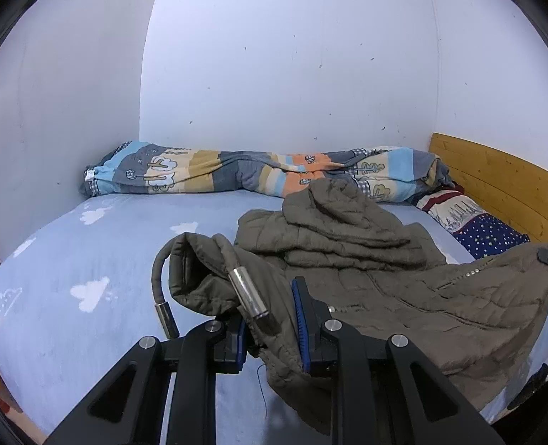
dist point (x=105, y=233) to point (x=294, y=69)?
1. 115.5cm
2. 181.7cm
Answer: 1
dist point (x=276, y=95) to point (x=255, y=108)?
1. 13.9cm
2. 56.2cm
3. 35.2cm
4. 22.1cm
Answer: 1
dist point (x=290, y=114) to point (x=237, y=96)?
1. 19.7cm
2. 31.0cm
Answer: 2
What's the camera's distance to point (x=255, y=108)?
1. 159.9cm
2. 107.5cm
3. 72.3cm
4. 237.9cm
Answer: 2
Okay, how far behind point (x=105, y=233) does point (x=276, y=95) sit?
1. 59.1cm
2. 100.0cm
Answer: 1
What distance separates point (x=188, y=73) from the camera?
1. 95.1cm
2. 178.8cm
Answer: 1
